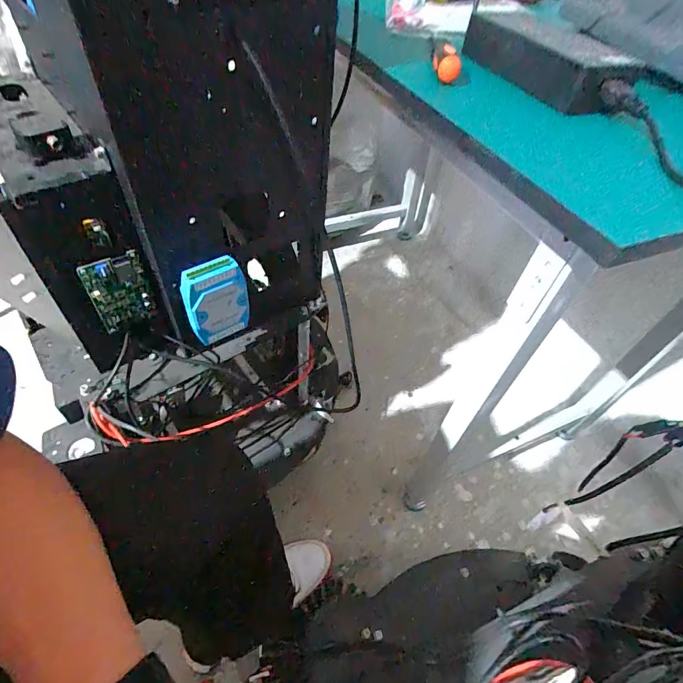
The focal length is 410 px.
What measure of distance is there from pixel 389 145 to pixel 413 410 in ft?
2.624

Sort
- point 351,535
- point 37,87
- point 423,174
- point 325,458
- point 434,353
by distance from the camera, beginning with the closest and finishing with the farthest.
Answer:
point 37,87
point 351,535
point 325,458
point 434,353
point 423,174

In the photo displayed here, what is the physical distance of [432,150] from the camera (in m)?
1.230

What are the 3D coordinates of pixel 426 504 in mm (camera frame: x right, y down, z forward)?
(181, 346, 880)

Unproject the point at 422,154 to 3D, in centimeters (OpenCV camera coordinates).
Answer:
(24.5, -56.9, 126.3)

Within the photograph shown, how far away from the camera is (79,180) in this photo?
0.378 meters

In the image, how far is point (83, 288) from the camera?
434mm

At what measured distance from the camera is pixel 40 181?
1.227 feet

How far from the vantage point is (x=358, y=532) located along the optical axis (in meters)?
0.829

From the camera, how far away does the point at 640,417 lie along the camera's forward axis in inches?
37.34

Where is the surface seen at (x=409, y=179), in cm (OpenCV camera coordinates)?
(22.3, -53.4, 136.4)

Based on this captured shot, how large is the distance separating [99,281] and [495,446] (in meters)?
0.758

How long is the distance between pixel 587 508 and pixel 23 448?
3.423 feet

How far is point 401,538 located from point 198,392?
1.702 ft

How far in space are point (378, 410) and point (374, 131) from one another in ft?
2.539

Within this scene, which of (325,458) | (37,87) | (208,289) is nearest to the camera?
(208,289)

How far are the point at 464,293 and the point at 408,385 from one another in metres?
0.409

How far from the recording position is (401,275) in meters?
1.382

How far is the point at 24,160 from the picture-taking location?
395 millimetres

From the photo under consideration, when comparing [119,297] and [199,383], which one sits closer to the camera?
[119,297]

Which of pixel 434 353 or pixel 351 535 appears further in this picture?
pixel 434 353

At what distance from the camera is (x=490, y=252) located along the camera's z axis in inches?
50.43

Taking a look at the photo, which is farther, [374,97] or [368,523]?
[374,97]
